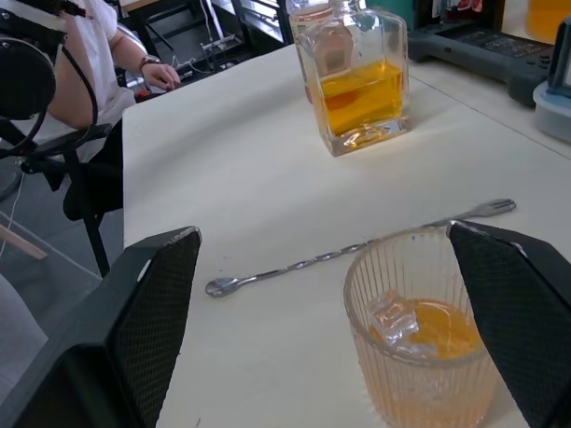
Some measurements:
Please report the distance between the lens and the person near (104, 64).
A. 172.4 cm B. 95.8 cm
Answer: B
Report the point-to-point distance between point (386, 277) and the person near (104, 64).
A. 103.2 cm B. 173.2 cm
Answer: A
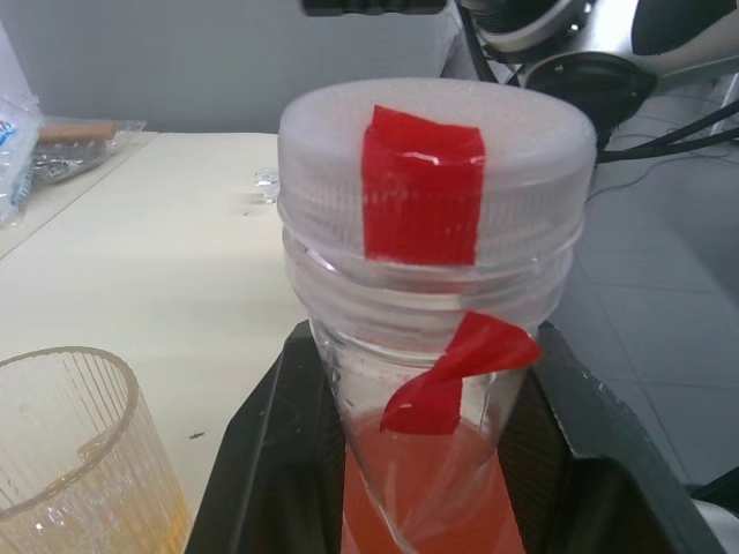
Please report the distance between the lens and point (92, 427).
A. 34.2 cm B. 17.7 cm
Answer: B
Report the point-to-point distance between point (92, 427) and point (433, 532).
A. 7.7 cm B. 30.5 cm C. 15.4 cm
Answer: C
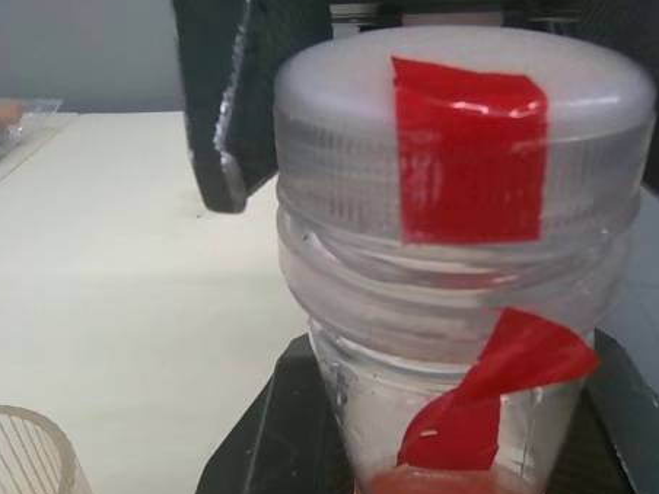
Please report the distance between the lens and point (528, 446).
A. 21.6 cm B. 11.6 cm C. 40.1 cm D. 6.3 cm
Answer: D
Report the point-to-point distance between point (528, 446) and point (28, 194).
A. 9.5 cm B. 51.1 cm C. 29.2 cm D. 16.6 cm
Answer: B
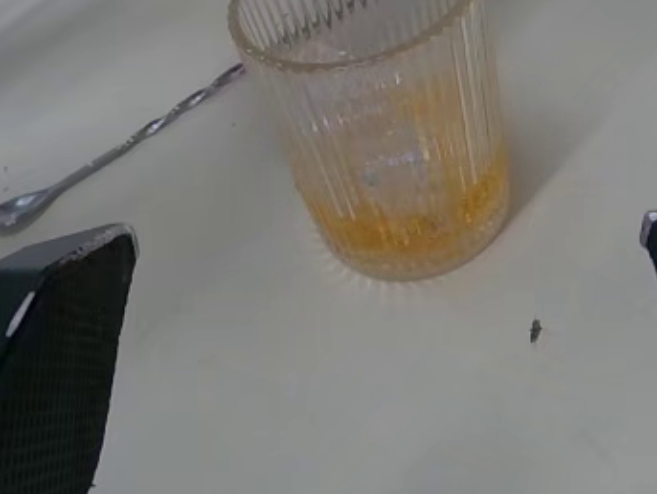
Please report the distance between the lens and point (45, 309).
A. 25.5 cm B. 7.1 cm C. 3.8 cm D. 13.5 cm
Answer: B
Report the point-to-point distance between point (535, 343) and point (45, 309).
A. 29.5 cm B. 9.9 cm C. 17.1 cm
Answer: C
